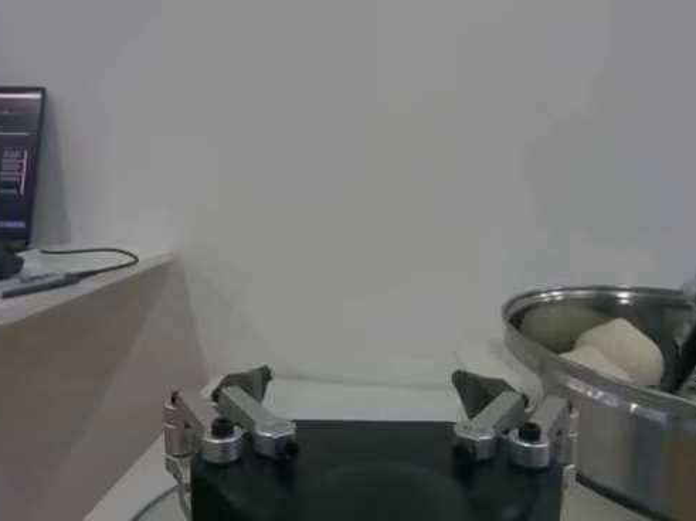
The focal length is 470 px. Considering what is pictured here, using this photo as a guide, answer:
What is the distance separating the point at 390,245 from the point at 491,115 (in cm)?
23.5

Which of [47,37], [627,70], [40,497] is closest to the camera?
[627,70]

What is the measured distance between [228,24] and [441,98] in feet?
1.105

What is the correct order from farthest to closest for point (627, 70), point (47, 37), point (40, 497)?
point (40, 497) > point (47, 37) > point (627, 70)

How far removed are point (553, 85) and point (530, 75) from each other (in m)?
0.034

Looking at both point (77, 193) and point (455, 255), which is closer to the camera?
point (455, 255)

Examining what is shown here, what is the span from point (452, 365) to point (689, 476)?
48.0 centimetres

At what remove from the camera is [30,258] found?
0.604m

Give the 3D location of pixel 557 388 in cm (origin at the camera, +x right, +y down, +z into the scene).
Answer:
(13.4, 8.2, 29.8)

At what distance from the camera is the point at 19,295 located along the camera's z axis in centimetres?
45.9

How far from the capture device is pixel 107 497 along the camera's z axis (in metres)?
0.482

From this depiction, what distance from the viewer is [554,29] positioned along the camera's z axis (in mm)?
637

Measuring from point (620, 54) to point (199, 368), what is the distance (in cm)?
78.2

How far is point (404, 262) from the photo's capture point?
0.705 m

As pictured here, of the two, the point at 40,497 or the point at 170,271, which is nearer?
the point at 170,271

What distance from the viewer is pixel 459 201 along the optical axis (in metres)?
0.683

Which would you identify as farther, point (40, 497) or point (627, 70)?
point (40, 497)

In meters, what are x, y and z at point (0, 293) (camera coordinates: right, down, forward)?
(-0.337, 0.032, 0.446)

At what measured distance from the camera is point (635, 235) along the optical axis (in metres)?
0.648

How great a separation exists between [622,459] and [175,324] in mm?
671

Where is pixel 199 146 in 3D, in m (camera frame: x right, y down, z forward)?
(-0.232, -0.177, 0.725)

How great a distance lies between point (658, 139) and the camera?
2.071ft

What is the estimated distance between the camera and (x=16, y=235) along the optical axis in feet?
2.344
